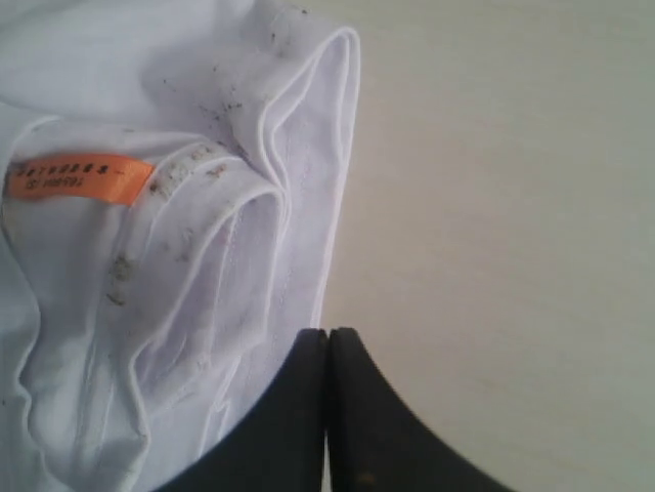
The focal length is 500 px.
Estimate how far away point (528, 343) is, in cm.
16.1
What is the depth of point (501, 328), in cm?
16.3
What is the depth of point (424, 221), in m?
0.17
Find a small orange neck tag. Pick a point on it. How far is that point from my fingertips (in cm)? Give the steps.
Where the fingertips would meet: pixel (323, 360), depth: about 12.0 cm
Small orange neck tag: pixel (110, 178), depth: about 13.1 cm
Forward = object depth - fingertip depth = 13.1 - 12.0 = 1.1 cm
Right of the fingertips: about -5.5 cm
Down from the fingertips: about -4.4 cm
Straight-line distance = sqrt(forward^2 + right^2 + down^2) = sqrt(1.1^2 + (-5.5)^2 + (-4.4)^2) = 7.1 cm
